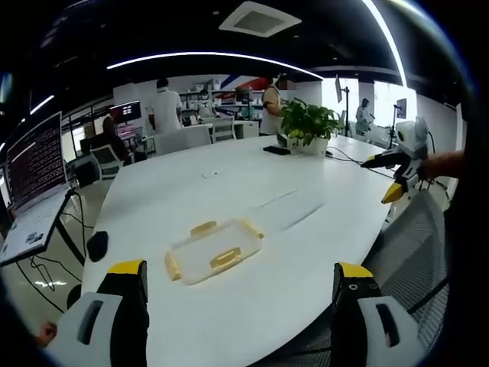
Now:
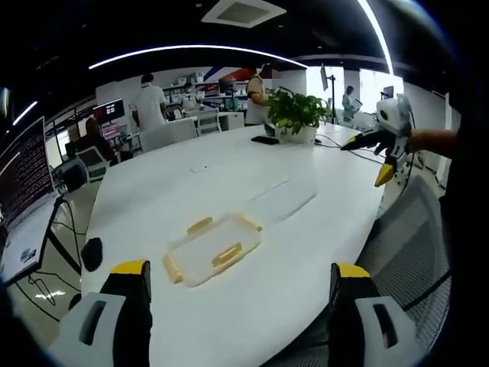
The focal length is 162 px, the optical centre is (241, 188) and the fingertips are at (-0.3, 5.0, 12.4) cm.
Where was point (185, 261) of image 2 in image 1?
[186, 261]
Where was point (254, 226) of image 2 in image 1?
[255, 233]
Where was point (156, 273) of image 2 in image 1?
[156, 270]
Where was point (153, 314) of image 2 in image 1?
[150, 314]
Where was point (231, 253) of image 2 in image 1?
[229, 256]
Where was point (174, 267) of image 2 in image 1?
[174, 266]
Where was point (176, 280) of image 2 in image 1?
[174, 278]
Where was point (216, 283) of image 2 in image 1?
[214, 283]
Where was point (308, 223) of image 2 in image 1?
[311, 233]
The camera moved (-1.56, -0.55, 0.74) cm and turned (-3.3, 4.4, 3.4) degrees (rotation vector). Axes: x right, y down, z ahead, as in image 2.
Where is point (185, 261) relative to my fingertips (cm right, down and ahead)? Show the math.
Same point in image 1: (186, 261)
Lens distortion: too large to triangulate
Estimated depth ~ 26.5 cm
Right of the camera ~ -10.3 cm
Down from the camera ~ 13.5 cm
From the fingertips = (right, down, depth) - fingertips = (-10.3, 13.5, 26.5) - (-0.3, 5.0, 12.4) = (-10.0, 8.5, 14.1) cm
Between the fingers? no
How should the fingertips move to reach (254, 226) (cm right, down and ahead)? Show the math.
Same point in image 1: (255, 233)
Lens distortion: small
Without the rotation = (255, 233) rotated by (3.3, -4.4, -3.4) degrees = (245, 222)
Disparity in x = 245 - 254 = -9 px, too small to triangulate
Estimated depth ~ 33.1 cm
Right of the camera ~ 2.5 cm
Down from the camera ~ 7.9 cm
From the fingertips = (right, down, depth) - fingertips = (2.5, 7.9, 33.1) - (-0.3, 5.0, 12.4) = (2.8, 2.9, 20.7) cm
Between the fingers? no
